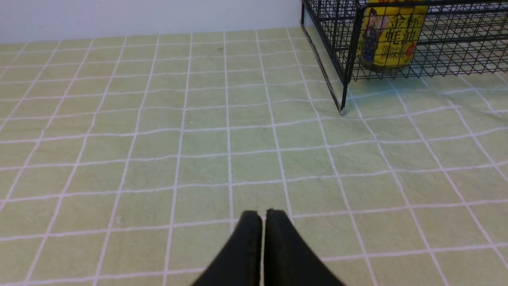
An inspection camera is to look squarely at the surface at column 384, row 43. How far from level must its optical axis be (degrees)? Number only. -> 9
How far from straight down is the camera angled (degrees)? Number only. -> 48
